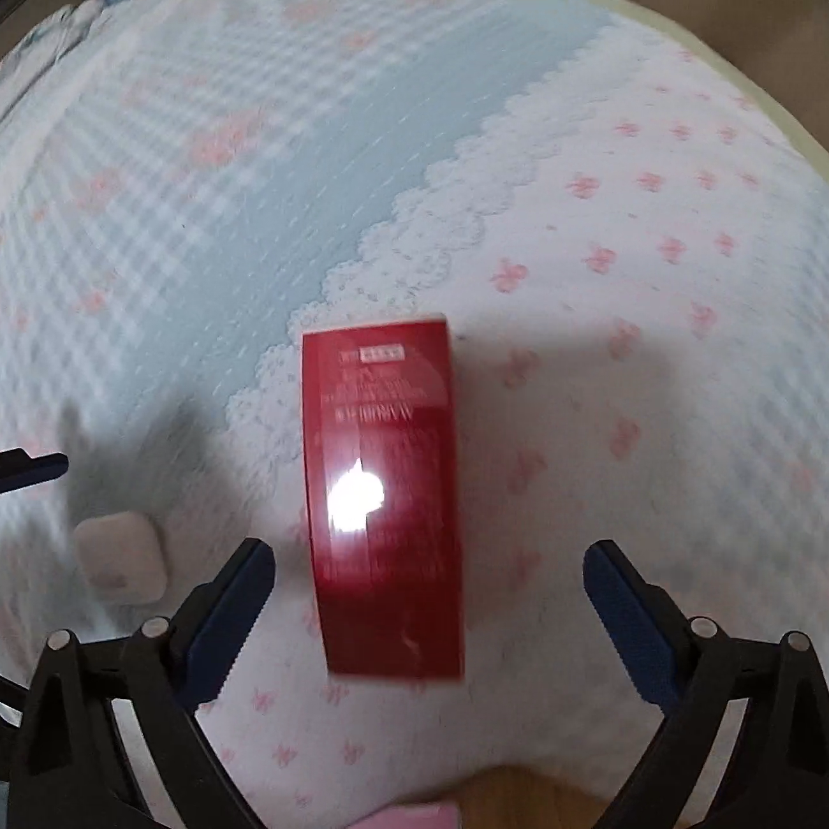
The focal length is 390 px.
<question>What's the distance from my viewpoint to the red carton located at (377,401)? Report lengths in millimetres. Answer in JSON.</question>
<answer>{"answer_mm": 90}</answer>
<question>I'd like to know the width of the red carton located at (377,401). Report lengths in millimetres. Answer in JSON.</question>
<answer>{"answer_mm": 36}</answer>
